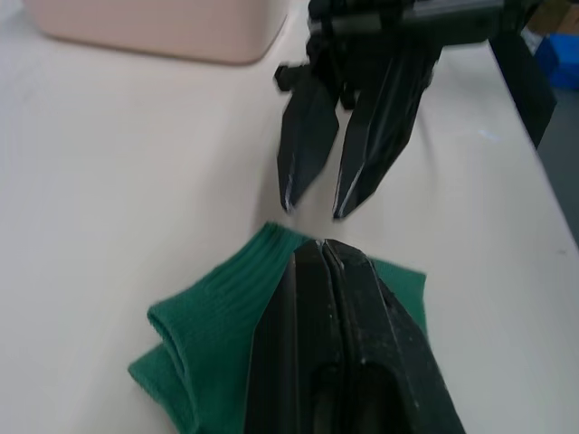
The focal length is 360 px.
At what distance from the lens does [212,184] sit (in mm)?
199

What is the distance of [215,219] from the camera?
18.2 cm

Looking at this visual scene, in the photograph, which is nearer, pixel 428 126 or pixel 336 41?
pixel 336 41

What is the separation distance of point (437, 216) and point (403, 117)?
0.085m

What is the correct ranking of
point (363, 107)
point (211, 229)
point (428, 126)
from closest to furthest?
1. point (363, 107)
2. point (211, 229)
3. point (428, 126)

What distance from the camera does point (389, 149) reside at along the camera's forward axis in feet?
0.390

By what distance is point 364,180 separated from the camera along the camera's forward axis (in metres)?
0.113

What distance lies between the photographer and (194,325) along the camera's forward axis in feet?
0.337

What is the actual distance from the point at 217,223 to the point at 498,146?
185mm

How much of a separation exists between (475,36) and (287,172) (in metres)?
0.082

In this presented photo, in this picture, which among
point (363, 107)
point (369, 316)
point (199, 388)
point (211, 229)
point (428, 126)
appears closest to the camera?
point (369, 316)

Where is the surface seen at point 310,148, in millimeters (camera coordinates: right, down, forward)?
(9, -25, 134)

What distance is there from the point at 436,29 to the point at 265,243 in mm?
100

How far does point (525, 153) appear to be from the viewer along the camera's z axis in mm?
228

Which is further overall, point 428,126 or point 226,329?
point 428,126

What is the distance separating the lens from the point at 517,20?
0.120m

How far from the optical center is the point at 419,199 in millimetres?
197

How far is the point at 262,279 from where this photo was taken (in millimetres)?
124

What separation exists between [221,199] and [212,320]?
95mm

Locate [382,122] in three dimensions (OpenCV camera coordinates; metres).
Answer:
(0.031, -0.030, 0.117)

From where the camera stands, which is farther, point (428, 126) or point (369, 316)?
point (428, 126)

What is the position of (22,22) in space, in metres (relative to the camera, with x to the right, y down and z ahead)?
(-0.243, -0.178, 0.331)

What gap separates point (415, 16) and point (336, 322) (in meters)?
0.117
